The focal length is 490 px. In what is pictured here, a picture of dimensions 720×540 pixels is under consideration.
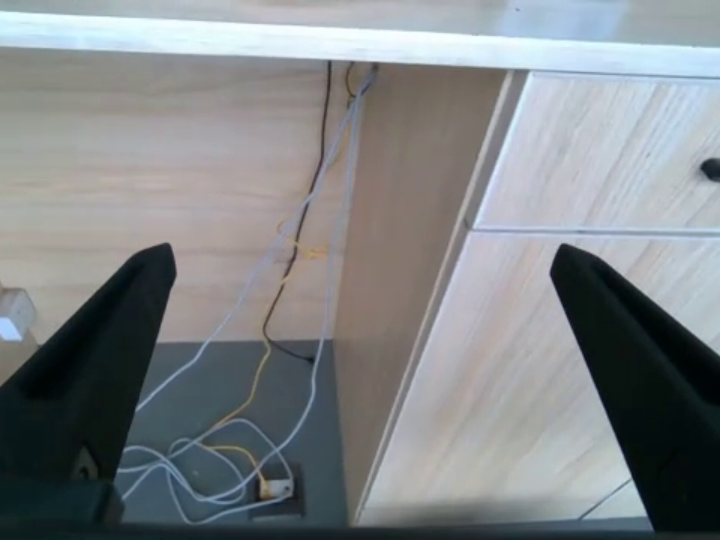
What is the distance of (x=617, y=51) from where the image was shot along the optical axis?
29.5cm

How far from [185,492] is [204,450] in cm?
8.4

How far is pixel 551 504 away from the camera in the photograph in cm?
82.1

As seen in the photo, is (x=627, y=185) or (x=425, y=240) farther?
(x=425, y=240)

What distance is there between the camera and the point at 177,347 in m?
1.107

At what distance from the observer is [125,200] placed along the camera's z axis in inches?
32.95

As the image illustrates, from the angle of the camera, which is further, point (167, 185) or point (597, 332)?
point (167, 185)

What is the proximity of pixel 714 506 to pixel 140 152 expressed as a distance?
2.753 feet

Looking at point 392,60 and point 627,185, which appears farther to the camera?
point 627,185

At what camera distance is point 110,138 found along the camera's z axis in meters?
0.755

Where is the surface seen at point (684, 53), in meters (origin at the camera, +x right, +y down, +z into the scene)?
(0.187, -0.125, 0.299)

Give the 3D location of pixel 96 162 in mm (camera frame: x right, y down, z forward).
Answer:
(-426, -173, 781)

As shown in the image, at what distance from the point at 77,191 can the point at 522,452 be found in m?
0.805

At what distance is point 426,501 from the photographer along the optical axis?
77.0 cm

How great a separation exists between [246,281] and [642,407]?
0.960 m

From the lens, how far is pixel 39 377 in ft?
0.263

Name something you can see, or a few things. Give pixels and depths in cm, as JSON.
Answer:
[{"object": "cabinet", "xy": [542, 381], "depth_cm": 56.9}]

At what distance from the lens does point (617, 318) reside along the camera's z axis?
106 millimetres
